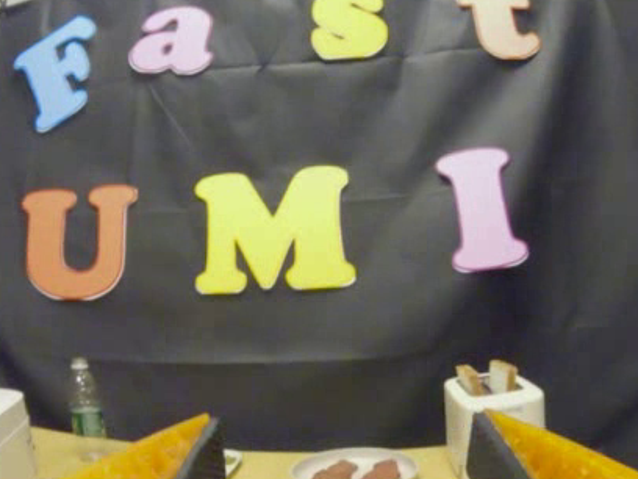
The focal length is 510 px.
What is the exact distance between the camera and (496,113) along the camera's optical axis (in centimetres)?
108.2

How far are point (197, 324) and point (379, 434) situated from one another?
480 millimetres

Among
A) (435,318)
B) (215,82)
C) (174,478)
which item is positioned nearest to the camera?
(174,478)

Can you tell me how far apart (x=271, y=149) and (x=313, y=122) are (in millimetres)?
123

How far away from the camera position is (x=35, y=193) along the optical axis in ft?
3.683

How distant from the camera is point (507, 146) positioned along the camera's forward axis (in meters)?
1.055

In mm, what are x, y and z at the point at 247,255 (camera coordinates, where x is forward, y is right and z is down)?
(1107, -159, 42)

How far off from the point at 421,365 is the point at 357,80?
760mm

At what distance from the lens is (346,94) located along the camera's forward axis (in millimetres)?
1151

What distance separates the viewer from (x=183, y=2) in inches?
48.27

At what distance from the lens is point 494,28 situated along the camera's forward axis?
44.30 inches

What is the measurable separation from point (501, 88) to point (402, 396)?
2.745ft

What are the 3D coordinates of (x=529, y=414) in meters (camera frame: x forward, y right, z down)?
(0.619, 0.292, 0.279)

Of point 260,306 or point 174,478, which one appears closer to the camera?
point 174,478

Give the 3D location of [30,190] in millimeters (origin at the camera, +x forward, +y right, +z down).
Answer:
(1125, -740, -137)

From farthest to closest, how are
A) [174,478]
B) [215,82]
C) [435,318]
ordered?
[215,82] → [435,318] → [174,478]

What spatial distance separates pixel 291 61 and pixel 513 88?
55.5 centimetres

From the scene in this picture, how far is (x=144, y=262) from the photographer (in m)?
1.103

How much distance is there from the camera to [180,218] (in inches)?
44.11

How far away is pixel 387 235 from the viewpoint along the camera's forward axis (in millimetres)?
1072

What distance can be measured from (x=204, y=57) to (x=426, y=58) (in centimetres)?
56.3

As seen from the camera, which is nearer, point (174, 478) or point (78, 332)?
point (174, 478)

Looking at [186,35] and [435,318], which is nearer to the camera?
[435,318]
